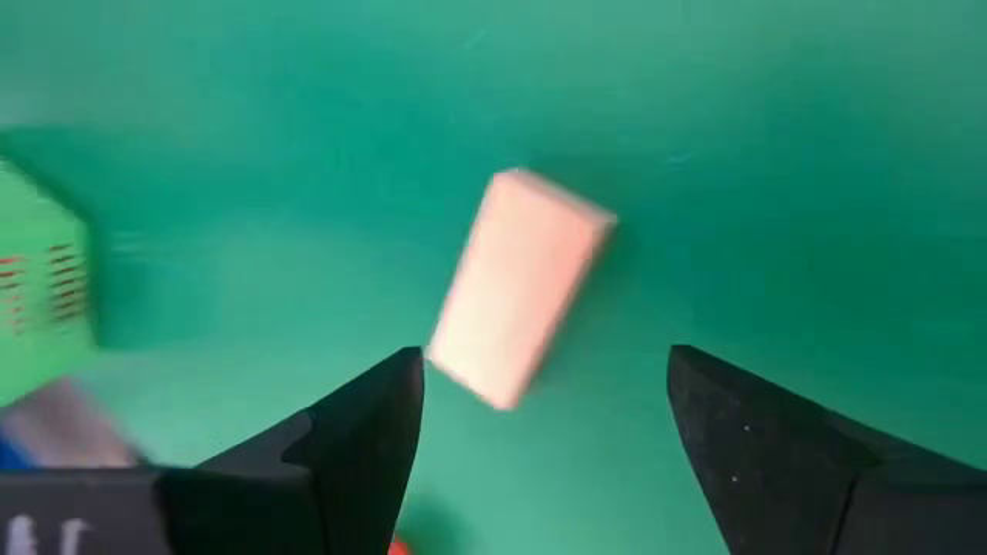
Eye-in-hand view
how much further does the gripper need to advance to be level with the salmon-pink bar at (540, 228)
In cm, please. Leave out the unit. Answer: 3.4
Is moving up or moving down in the wrist cam view what aims the gripper at the salmon-pink bar? Answer: up
